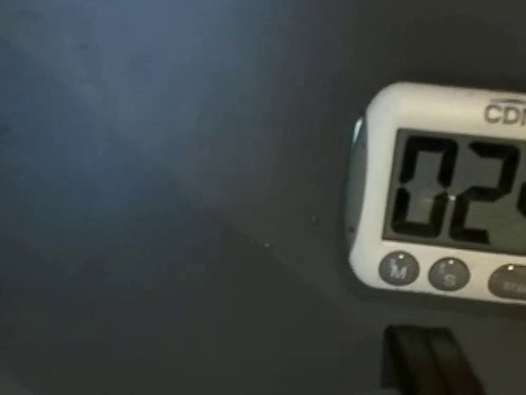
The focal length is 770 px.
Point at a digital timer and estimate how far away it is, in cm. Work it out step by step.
Location: (498, 174)
Opposite edges: (487, 299), (510, 93)
Apparent size = √((510 − 487)² + (299 − 93)²) = 207 px
Real size ≈ 6.0 cm
Depth = focal length × real size / apparent size = 770 × 6.0 / 207 = 22.3 cm
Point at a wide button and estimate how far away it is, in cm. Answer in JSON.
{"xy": [521, 283], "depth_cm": 22.9}
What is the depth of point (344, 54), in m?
0.23
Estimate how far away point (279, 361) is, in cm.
28.0
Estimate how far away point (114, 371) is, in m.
0.29
